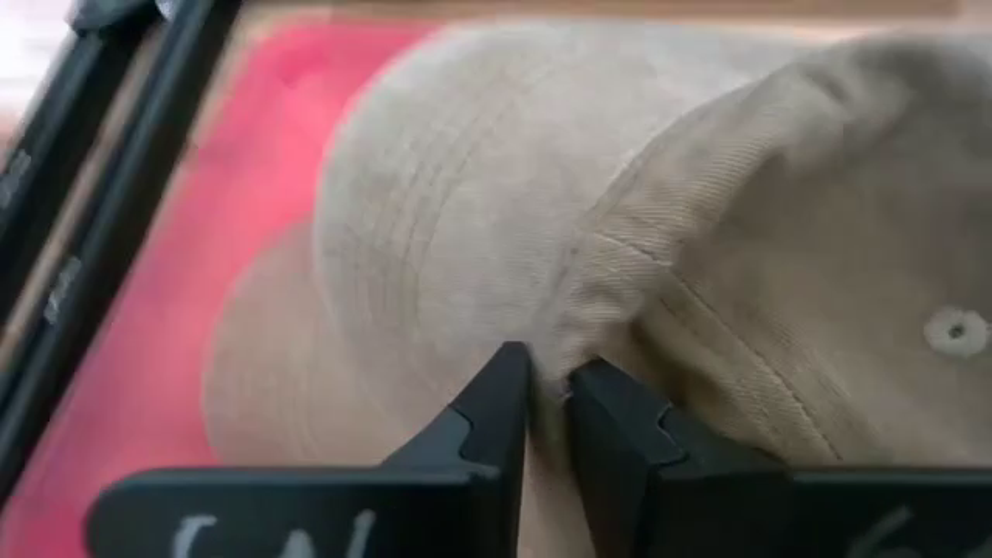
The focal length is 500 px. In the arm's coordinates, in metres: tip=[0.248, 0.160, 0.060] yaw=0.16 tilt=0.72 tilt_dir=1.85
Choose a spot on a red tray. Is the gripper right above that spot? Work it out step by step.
Red tray: pixel (233, 265)
Where the gripper would land: (551, 410)
Offset right in the image ≈ -0.130 m
Offset up in the image ≈ 0.060 m
Image right, in the arm's axes = (cos(yaw), sin(yaw)) = (cos(0.16), sin(0.16)) = (0.987, 0.159)
Image up, in the arm's axes = (-sin(yaw), cos(yaw)) = (-0.159, 0.987)
Move = offset right × image right + offset up × image up = -0.130 × (0.987, 0.159) + 0.060 × (-0.159, 0.987) = (-0.138, 0.039) m
Goal = tip + move = (0.248, 0.160) + (-0.138, 0.039) = (0.110, 0.199) m
Distance to move = √((-0.138)² + 0.039²) = 0.143 m
Lined up (within 0.02 m)? 0.143 ≥ 0.02, so no
